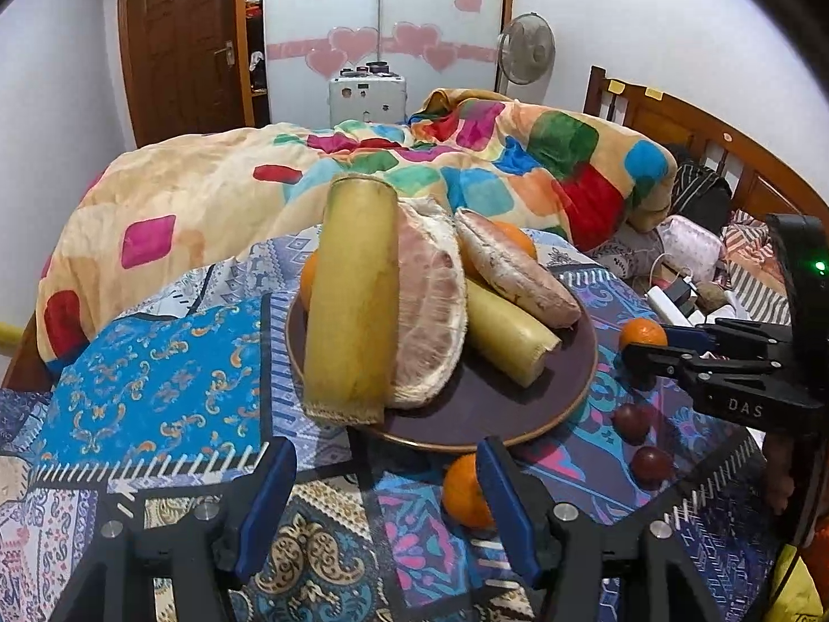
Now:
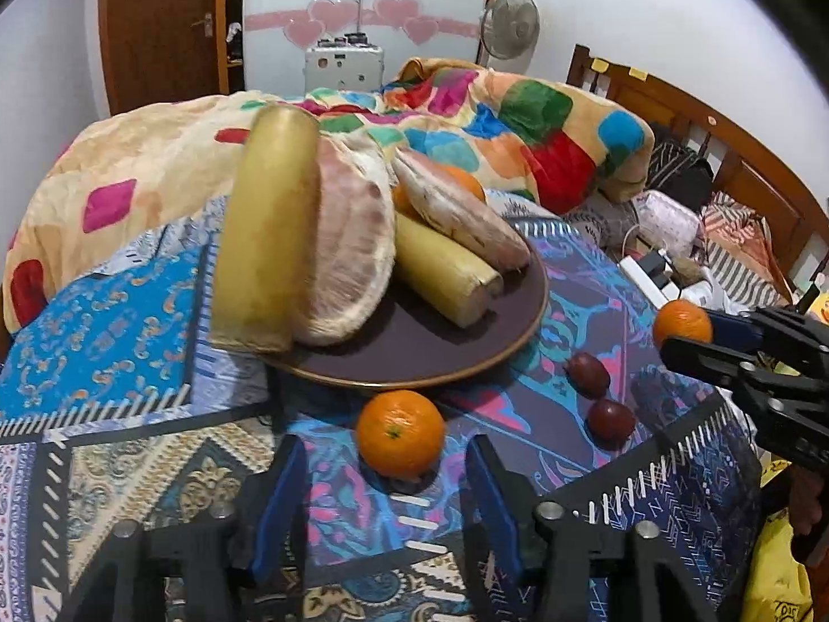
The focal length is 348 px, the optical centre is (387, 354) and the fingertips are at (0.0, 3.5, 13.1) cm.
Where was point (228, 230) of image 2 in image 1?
[325, 307]
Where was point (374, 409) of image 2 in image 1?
[457, 470]
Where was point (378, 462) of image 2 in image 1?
[465, 516]
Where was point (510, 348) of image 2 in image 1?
[570, 407]
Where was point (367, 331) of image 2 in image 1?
[444, 394]
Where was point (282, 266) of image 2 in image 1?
[380, 346]
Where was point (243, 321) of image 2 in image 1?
[346, 398]
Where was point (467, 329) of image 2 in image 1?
[529, 388]
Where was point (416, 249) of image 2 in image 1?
[484, 316]
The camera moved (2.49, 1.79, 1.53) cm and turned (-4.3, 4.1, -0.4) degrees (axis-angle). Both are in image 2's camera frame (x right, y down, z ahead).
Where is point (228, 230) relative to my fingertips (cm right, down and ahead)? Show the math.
In image 1: (325, 307)
Lens distortion: too large to triangulate
Depth by eye ≈ 11.5 cm
Right of the camera ≈ -5.9 cm
Down from the camera ≈ -4.6 cm
From the fingertips = (right, down, depth) - fingertips = (-5.9, -4.6, 11.5) - (0.0, 3.5, 13.1) = (-5.9, -8.1, -1.6) cm
Would the fingertips close on that exact spot? no
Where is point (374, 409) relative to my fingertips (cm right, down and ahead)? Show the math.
In image 1: (457, 470)
Lens distortion: too large to triangulate
Depth by eye ≈ 12.3 cm
Right of the camera = (x - centre x) · depth / focal length = (374 - 387) · 12.3 / 348 = -0.5 cm
Down from the camera = (y - centre y) · depth / focal length = (409 - 354) · 12.3 / 348 = 1.9 cm
From the fingertips = (right, down, depth) - fingertips = (-0.5, 1.9, 12.3) - (0.0, 3.5, 13.1) = (-0.5, -1.6, -0.8) cm
Would the fingertips close on that exact spot? maybe
